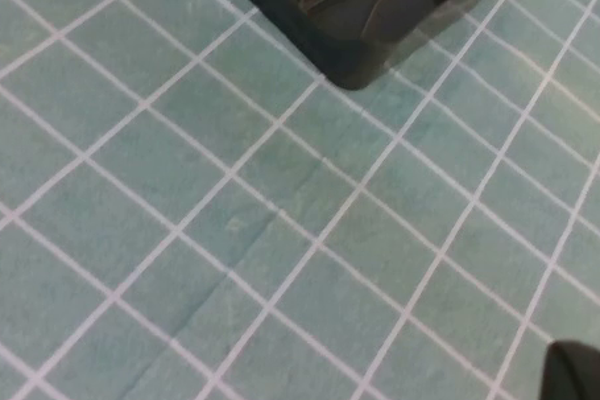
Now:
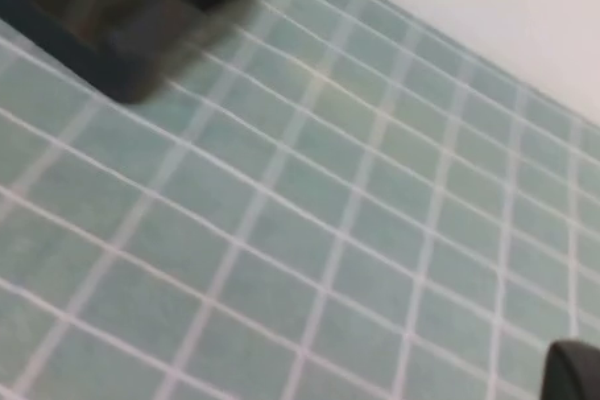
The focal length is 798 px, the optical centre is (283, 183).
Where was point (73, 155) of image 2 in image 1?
[289, 137]
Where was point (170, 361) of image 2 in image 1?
[361, 371]
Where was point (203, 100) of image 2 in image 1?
[423, 94]
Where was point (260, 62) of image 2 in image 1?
[486, 57]
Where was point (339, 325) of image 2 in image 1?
[536, 362]
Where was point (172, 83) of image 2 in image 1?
[393, 72]
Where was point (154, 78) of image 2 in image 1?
[379, 66]
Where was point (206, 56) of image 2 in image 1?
[432, 44]
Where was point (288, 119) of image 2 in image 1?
[509, 124]
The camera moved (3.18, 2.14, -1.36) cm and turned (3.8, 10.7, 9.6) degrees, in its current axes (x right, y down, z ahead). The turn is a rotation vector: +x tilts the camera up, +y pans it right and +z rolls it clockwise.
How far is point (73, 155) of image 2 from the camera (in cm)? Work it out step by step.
Same point in image 1: (289, 137)
Lens distortion: small
Without the rotation = (289, 137) rotated by (-3.8, -10.7, -9.6) degrees = (136, 202)
Parallax in x = 136 - 73 = 63 px
Pixels from centre = 136 - 283 = -147 px
Depth = (focal length × move right - pixels from centre × move ahead) / parallax = (798 × 3.18 - (-147) × (-1.36)) / 63 = (2537.64 - 199.92) / 63 = 2337.72 / 63 = 37.1 cm
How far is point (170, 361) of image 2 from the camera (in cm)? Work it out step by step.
Same point in image 1: (361, 371)
Lens distortion: small
Without the rotation = (361, 371) rotated by (-3.8, -10.7, -9.6) degrees = (247, 423)
Parallax in x = 247 - 170 = 77 px
Pixels from centre = 247 - 283 = -36 px
Depth = (focal length × move right - pixels from centre × move ahead) / parallax = (798 × 3.18 - (-36) × (-1.36)) / 77 = (2537.64 - 48.96) / 77 = 2488.68 / 77 = 32.3 cm
